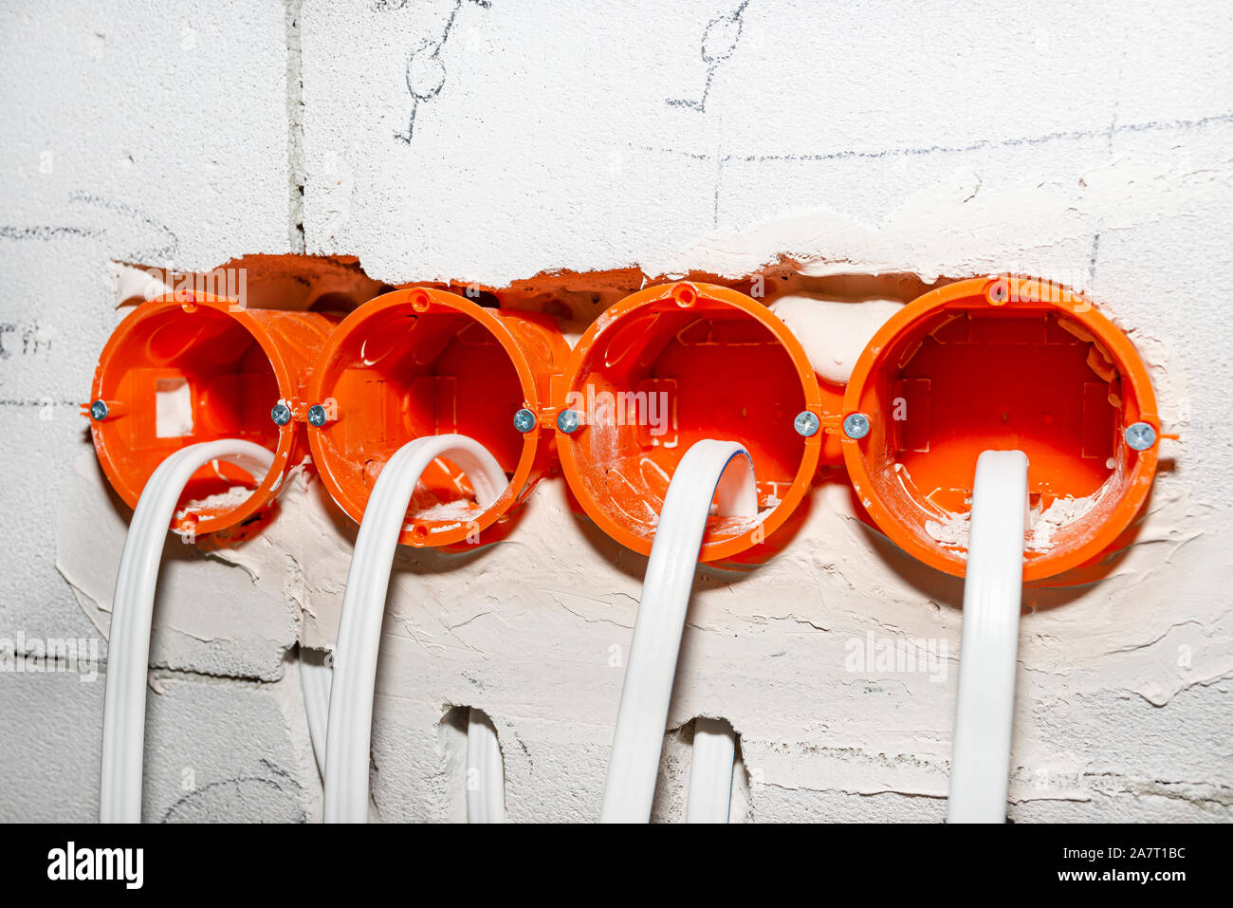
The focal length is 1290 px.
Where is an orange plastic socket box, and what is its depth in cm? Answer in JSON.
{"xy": [1000, 405], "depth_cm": 28.7}
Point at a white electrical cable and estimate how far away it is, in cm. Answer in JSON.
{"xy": [370, 608], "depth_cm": 28.0}
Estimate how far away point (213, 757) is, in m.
0.341
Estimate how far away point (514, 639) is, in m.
0.310
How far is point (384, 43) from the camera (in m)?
0.305
